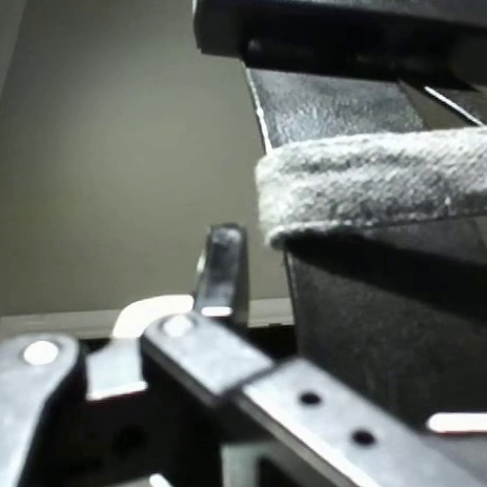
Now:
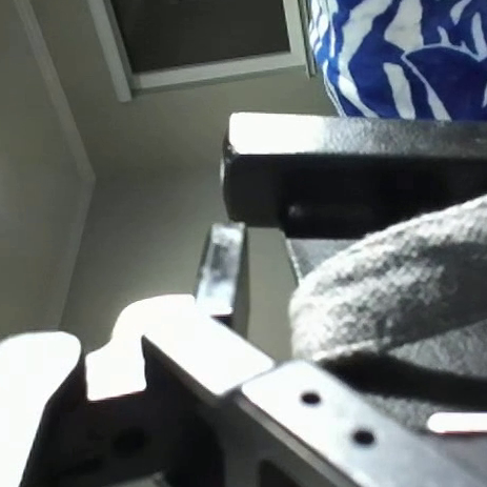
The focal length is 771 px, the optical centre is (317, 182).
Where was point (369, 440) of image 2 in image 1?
on the gripper
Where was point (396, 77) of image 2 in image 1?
out of view
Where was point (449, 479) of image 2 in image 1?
on the gripper
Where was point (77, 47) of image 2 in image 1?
out of view
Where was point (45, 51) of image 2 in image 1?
out of view
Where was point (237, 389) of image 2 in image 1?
on the gripper
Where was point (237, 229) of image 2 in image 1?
moved
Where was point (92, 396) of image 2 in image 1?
on the gripper
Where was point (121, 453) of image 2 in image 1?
on the gripper
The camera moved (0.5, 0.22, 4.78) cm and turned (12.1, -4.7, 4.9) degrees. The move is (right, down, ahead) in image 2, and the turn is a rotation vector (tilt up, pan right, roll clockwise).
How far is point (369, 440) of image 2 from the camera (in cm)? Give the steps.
Match in image 1: it moves with the camera, so can't triangulate
Estimated depth ≈ 8.5 cm
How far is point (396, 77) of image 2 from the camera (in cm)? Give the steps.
Match in image 1: out of view, so can't triangulate
Estimated depth ≈ 119.6 cm
